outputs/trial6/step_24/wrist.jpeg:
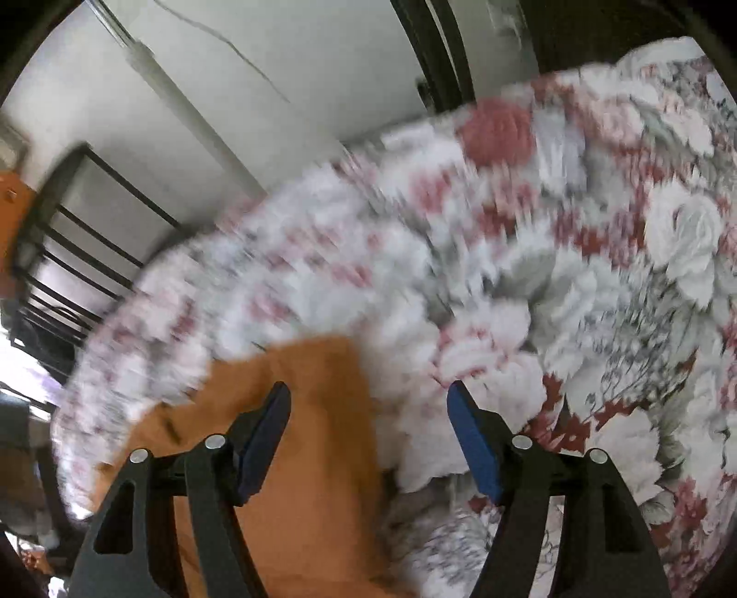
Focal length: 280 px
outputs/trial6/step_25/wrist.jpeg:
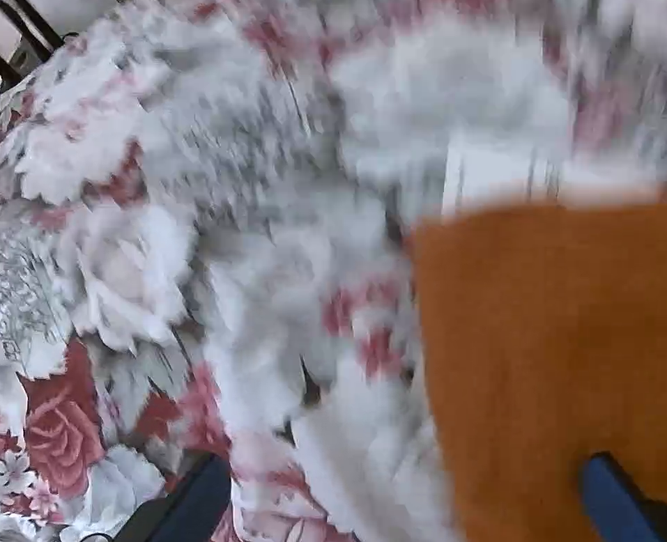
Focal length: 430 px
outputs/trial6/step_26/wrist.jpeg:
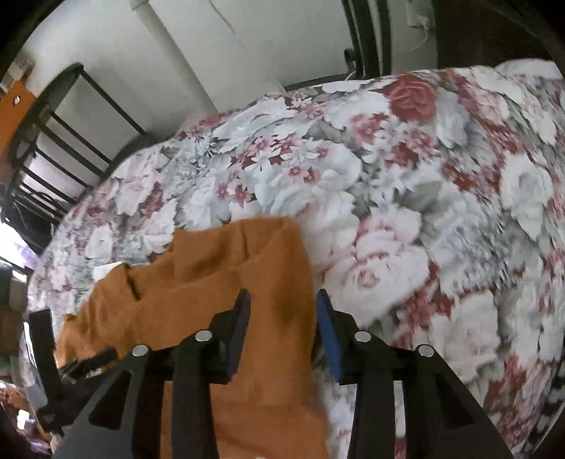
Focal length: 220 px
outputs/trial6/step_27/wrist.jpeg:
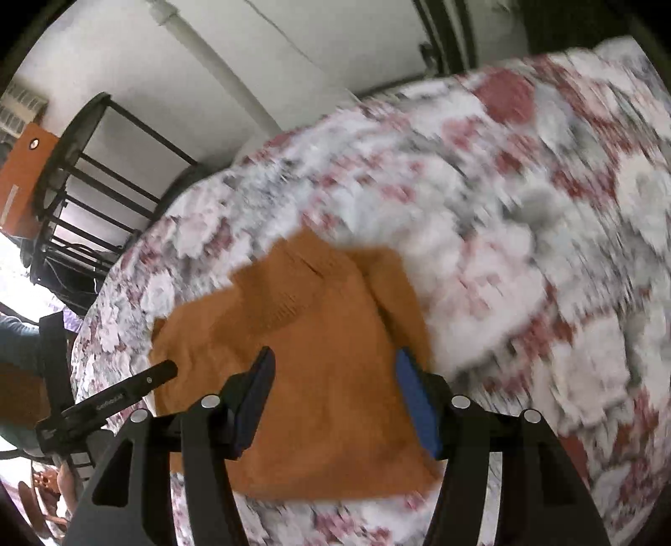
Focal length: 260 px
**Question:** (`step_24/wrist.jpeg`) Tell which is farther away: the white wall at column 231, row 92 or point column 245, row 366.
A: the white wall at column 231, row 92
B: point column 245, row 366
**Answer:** A

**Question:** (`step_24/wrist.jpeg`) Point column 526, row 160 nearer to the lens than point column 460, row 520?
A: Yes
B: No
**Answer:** B

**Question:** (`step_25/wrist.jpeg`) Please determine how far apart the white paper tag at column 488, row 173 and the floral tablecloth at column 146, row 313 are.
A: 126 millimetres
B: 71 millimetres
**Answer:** A

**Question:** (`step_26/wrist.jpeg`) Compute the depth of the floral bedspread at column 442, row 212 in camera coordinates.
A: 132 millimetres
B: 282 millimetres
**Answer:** A

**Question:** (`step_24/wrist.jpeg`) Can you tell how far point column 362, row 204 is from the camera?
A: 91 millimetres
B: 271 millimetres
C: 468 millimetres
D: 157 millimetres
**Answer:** D

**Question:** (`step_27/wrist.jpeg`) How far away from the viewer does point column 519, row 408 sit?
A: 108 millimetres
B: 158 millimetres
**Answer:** A

